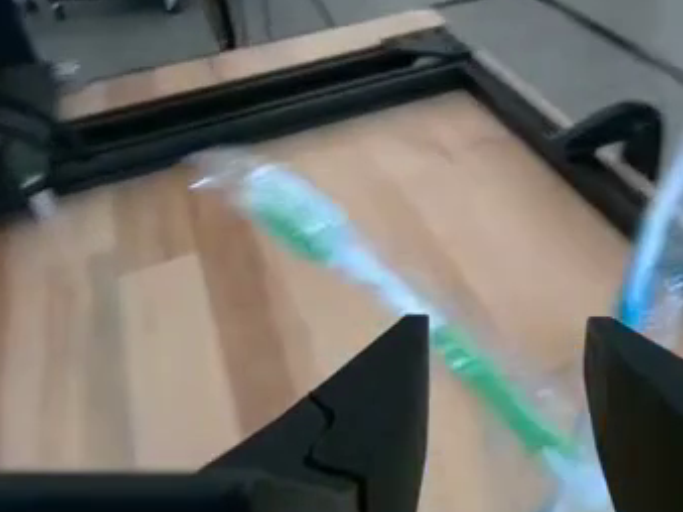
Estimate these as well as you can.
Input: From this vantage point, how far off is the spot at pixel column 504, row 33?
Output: 2591 mm
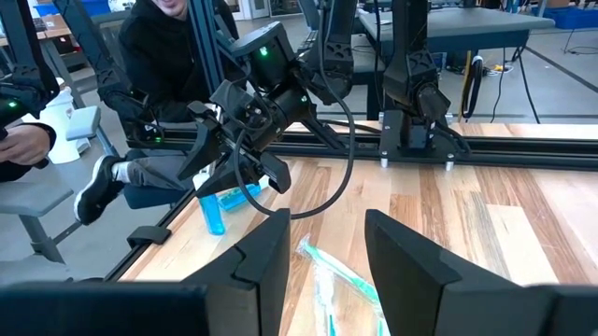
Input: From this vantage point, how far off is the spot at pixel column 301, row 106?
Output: 427 mm
